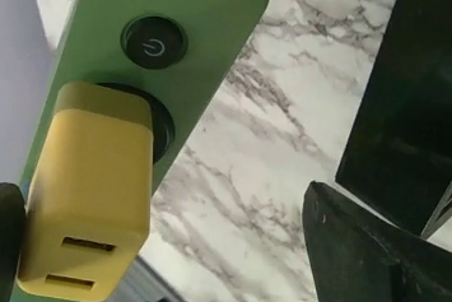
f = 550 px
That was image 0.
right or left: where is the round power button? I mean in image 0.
left
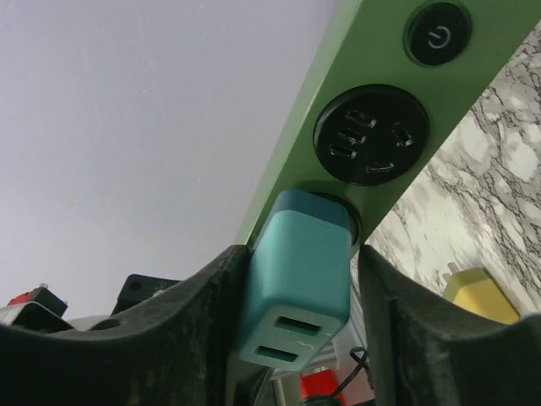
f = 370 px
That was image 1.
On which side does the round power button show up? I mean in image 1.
right
